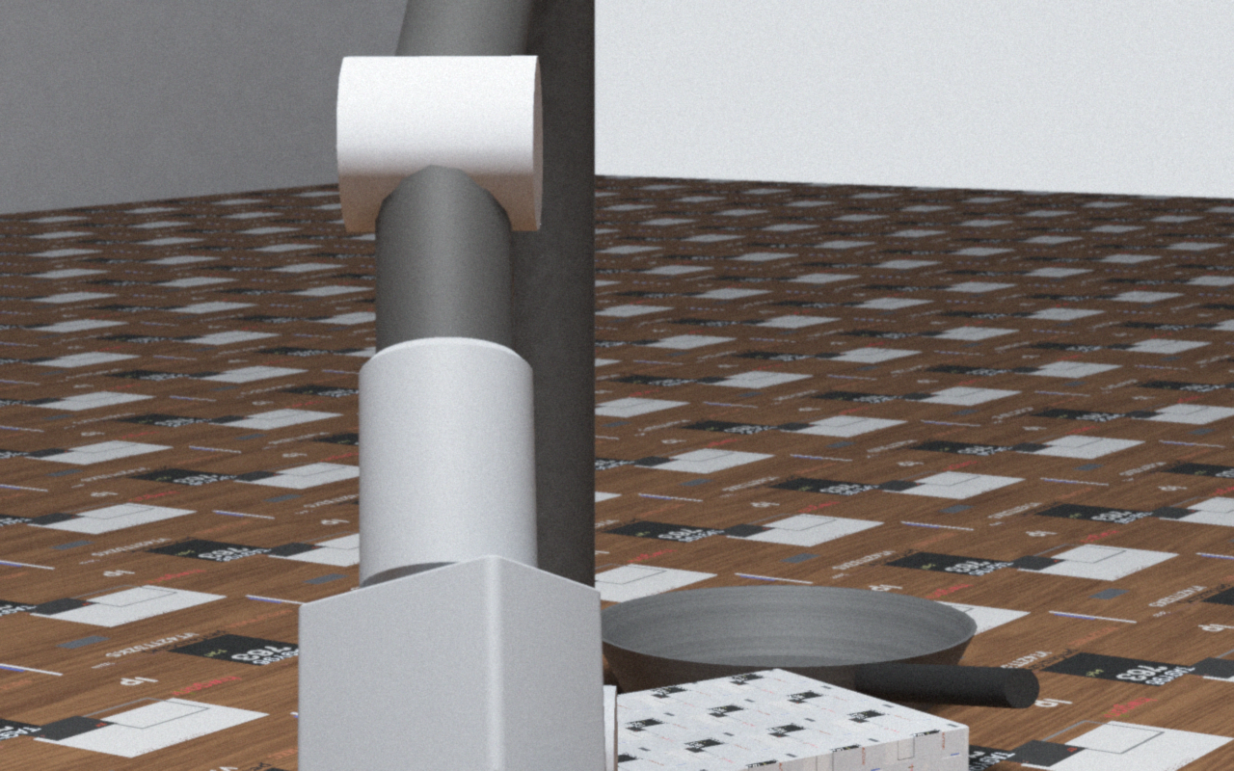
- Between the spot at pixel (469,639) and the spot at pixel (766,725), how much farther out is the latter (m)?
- ~0.76 meters
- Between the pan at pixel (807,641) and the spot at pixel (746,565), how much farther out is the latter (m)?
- ~0.32 meters
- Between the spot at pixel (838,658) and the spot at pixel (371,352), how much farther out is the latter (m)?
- ~1.67 meters
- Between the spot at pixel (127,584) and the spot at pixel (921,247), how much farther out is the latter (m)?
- ~2.76 meters
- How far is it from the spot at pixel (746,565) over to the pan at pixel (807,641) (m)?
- ~0.33 meters
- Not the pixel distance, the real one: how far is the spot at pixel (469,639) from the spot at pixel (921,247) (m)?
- ~4.24 meters
